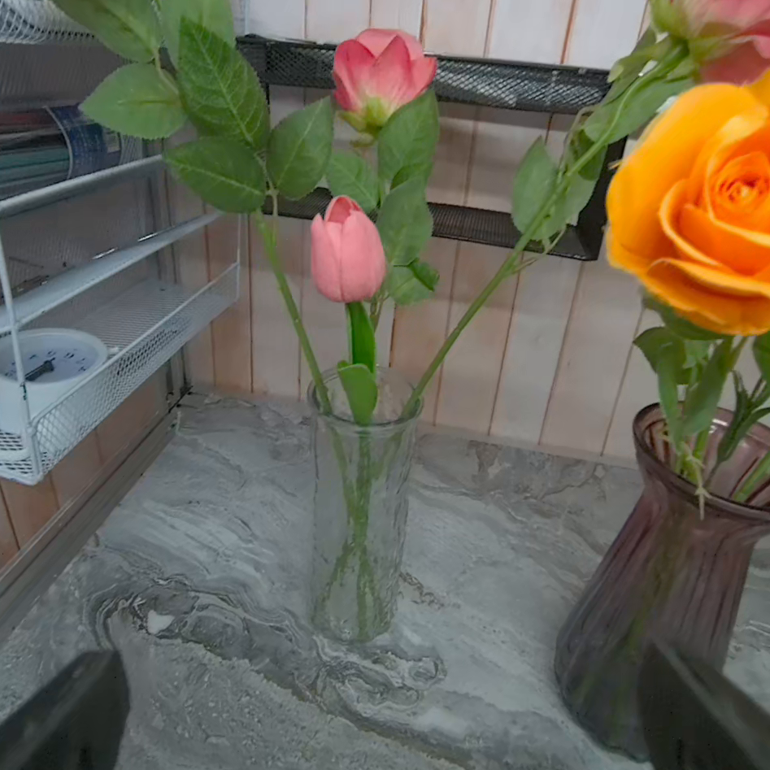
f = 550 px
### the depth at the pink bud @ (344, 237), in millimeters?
Maybe 248 mm.

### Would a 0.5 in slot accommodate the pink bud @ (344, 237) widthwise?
no

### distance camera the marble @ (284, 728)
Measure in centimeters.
The depth is 36.7 cm.

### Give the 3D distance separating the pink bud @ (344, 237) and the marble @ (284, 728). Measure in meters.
0.312 m or so.

